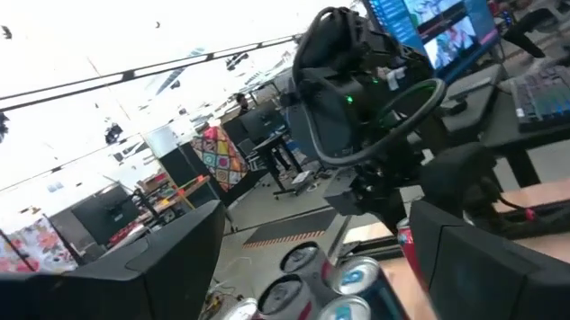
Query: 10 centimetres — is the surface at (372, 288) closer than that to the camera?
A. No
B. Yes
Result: A. No
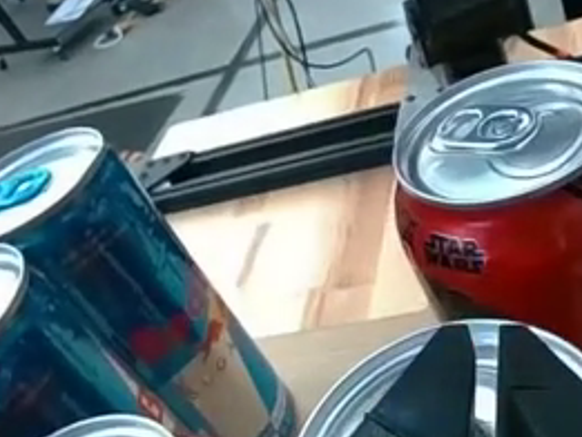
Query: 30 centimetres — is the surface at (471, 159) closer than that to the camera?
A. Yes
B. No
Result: A. Yes
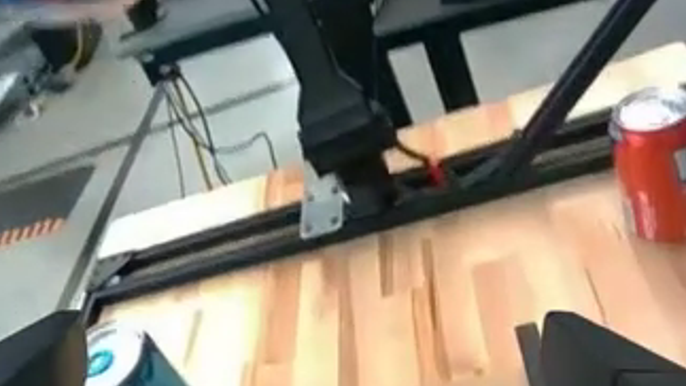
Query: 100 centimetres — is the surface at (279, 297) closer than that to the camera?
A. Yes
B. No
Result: A. Yes
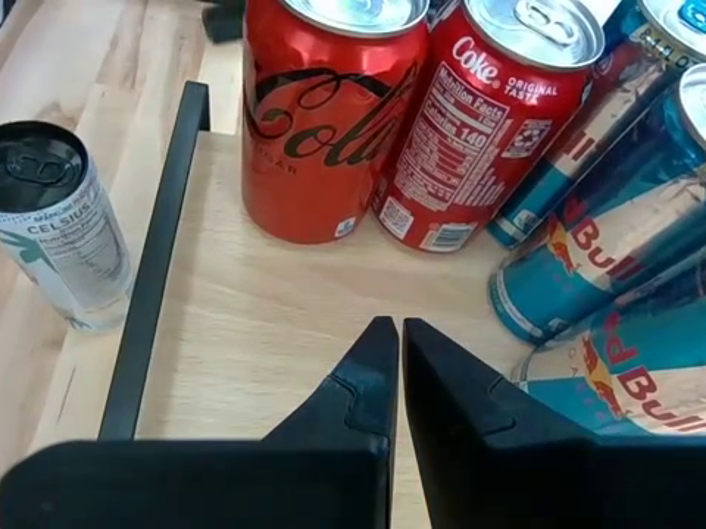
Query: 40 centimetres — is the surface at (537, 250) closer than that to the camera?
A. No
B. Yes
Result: B. Yes
